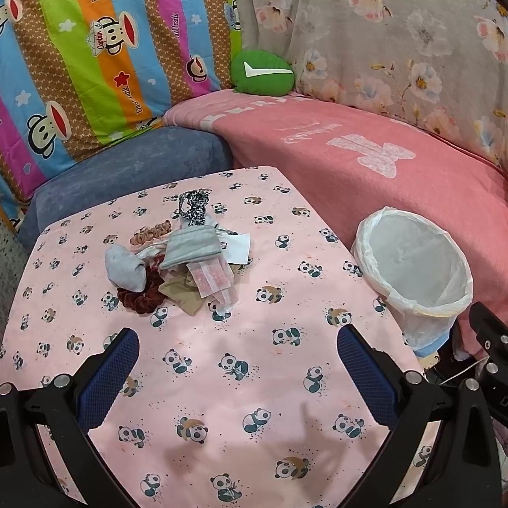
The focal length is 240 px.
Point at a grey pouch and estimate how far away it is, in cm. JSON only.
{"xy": [190, 244], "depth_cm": 30.9}
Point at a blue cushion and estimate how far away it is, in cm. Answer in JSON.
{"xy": [164, 155], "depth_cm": 73.7}
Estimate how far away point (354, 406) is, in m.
0.21
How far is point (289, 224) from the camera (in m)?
0.42
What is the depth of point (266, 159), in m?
0.68
